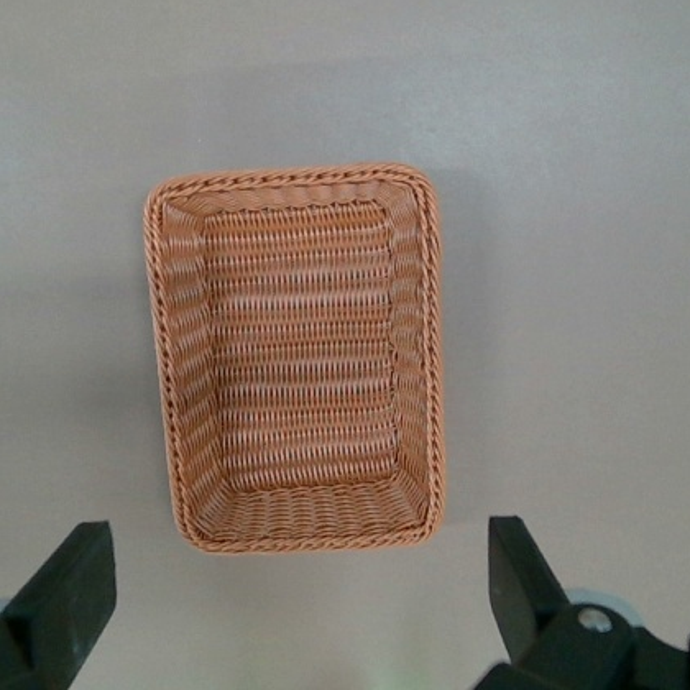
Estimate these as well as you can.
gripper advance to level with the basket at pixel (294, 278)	427 mm
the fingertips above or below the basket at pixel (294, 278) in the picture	below
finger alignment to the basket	left by 30 mm / up by 29 mm
